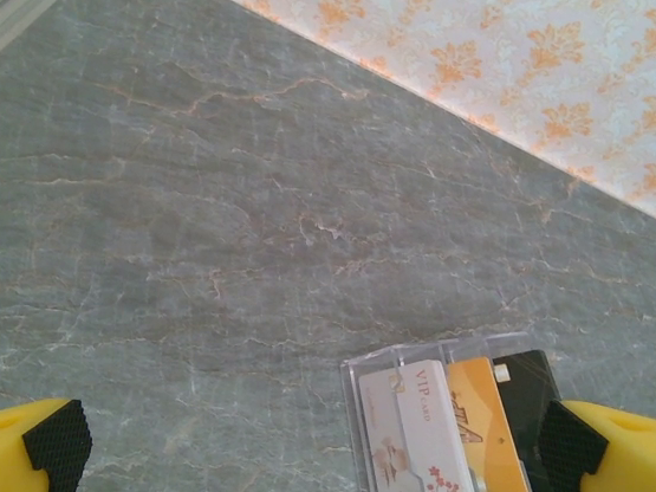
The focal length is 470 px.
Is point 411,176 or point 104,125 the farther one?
point 411,176

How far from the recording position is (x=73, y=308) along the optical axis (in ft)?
0.930

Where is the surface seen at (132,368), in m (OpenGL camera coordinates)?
(-0.120, -0.076, -0.280)

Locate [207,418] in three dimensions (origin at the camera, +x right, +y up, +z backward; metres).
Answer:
(-0.075, -0.107, -0.283)

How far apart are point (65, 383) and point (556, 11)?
505mm

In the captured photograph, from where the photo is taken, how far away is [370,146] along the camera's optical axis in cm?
44.9

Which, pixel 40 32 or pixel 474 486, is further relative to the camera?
pixel 40 32

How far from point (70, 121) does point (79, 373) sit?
192 millimetres

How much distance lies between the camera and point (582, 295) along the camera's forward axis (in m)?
0.460

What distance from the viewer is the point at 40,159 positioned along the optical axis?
0.320 m

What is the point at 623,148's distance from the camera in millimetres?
537

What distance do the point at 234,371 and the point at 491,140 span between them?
385mm

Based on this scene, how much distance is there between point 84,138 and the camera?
34.0cm

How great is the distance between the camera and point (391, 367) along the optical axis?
0.319 m

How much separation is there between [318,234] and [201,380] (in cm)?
14.7

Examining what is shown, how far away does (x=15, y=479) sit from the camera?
0.231ft

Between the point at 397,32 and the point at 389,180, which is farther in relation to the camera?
the point at 397,32

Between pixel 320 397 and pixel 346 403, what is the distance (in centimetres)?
1.9

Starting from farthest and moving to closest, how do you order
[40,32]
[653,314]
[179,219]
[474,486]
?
1. [653,314]
2. [40,32]
3. [179,219]
4. [474,486]

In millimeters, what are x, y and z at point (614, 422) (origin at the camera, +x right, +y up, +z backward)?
(49, -30, -80)

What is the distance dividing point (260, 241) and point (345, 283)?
0.074 meters

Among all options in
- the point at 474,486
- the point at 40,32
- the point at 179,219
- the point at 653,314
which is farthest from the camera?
the point at 653,314

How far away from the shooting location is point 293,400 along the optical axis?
308mm
